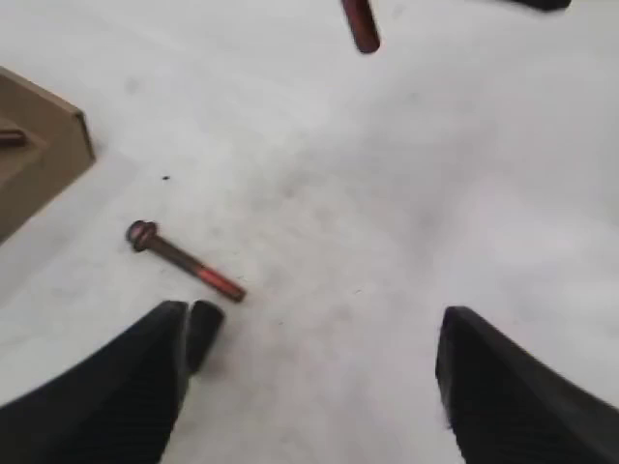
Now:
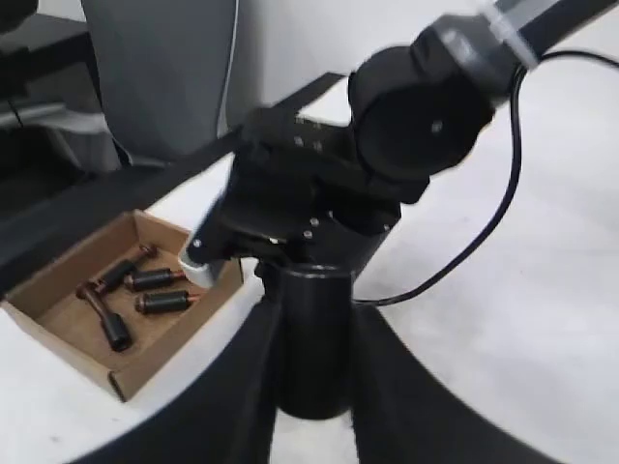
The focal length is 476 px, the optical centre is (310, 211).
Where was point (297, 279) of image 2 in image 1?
moved
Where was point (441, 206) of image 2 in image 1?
[384, 69]
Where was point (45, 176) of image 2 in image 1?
out of view
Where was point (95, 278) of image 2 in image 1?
out of view
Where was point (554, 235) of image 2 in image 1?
[518, 119]
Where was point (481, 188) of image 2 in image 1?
[433, 51]
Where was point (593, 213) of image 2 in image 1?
[561, 96]
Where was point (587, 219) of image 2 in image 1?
[555, 103]
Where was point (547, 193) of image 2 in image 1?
[511, 67]
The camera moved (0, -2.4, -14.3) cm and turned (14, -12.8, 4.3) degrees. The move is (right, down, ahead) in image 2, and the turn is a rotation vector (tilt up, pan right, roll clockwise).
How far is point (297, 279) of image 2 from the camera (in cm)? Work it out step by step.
Same point in image 1: it moved, so can't triangulate
Depth: about 10.8 cm
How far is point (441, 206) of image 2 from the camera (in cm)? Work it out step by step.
Same point in image 1: (384, 69)
Lens distortion: small
Without the rotation = (384, 69) rotated by (-14, 12.8, -4.3) degrees = (486, 176)
Disparity in x = 486 - 441 = 45 px
Pixels from centre = 486 - 310 = 176 px
Depth = (focal length * move right - pixels from centre * move ahead) / disparity = (476 * 0 - 176 * (-14.3)) / 45 = (0 - (-2516.8)) / 45 = 2516.8 / 45 = 55.9 cm
